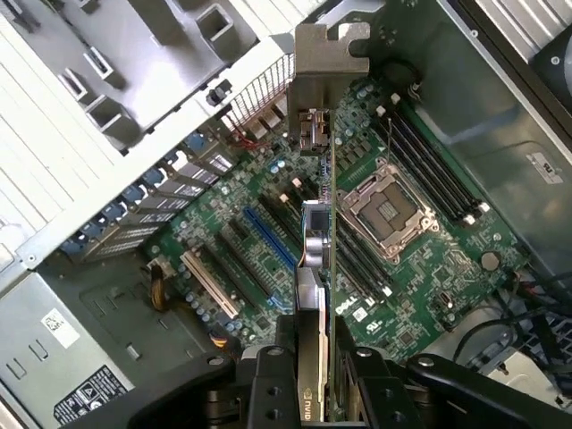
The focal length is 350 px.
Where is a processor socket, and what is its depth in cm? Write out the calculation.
Pixel: (386, 210)
Endpoints: (362, 182), (411, 240)
Size in pixels = √((411 − 362)² + (240 − 182)²) = 76 px
Real size ≈ 8.1 cm
Depth = focal length × real size ÷ size in pixels = 350 × 8.1 ÷ 76 = 37.3 cm
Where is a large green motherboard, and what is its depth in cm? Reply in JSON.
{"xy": [241, 227], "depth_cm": 38.1}
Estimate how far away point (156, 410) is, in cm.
8.8
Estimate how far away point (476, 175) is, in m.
0.367
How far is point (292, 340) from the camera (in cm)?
13.2
